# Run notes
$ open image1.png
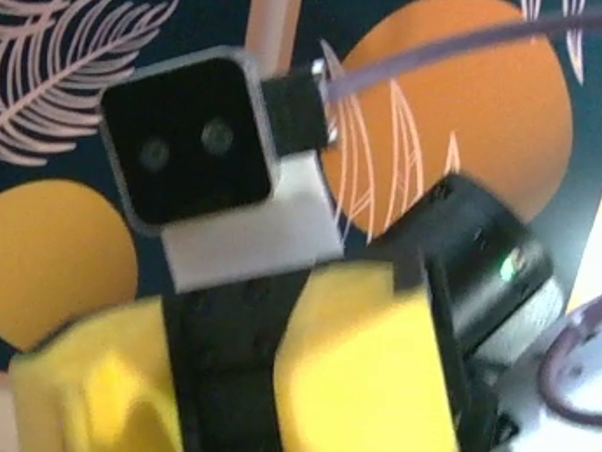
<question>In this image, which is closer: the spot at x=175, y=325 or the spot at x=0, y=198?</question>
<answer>spot at x=175, y=325</answer>
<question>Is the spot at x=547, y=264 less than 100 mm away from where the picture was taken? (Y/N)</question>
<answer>N</answer>
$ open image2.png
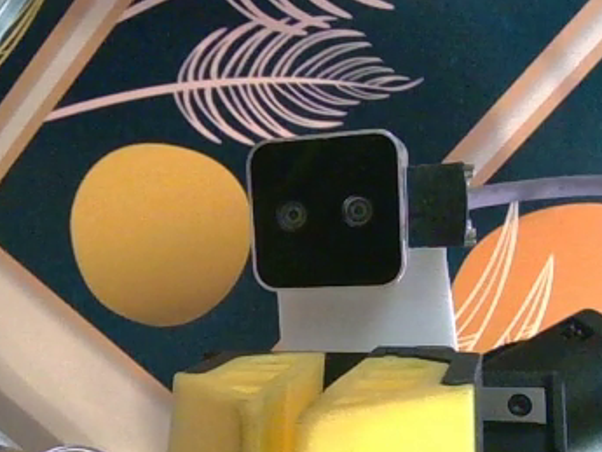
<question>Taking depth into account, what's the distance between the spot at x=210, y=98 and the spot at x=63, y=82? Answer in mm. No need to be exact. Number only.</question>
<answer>140</answer>
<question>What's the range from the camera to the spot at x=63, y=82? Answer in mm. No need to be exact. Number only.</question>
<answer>650</answer>
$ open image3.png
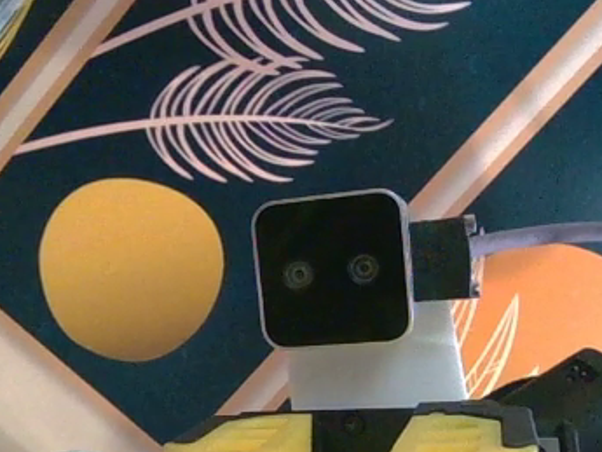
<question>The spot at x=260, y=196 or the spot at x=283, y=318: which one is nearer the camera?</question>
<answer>spot at x=283, y=318</answer>
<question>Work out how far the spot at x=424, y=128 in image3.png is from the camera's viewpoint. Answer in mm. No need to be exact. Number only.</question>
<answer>652</answer>
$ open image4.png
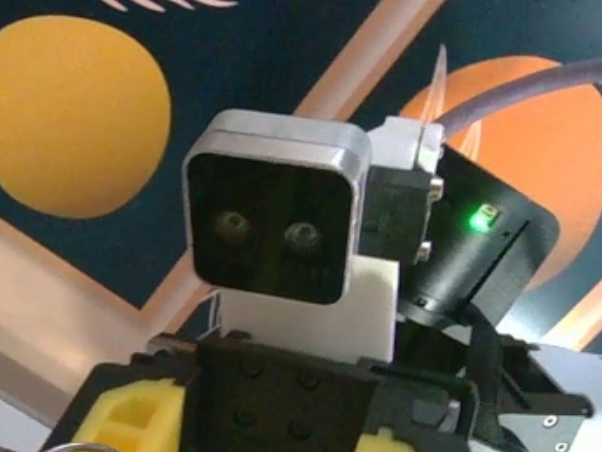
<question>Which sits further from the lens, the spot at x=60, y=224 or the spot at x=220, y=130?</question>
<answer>spot at x=60, y=224</answer>
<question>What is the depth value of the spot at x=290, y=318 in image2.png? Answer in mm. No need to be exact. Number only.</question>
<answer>207</answer>
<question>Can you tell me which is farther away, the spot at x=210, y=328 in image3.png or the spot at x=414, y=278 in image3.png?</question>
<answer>spot at x=210, y=328 in image3.png</answer>
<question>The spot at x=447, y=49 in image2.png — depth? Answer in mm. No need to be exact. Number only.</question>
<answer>641</answer>
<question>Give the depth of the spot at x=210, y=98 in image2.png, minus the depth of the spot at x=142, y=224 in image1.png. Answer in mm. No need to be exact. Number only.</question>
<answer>458</answer>
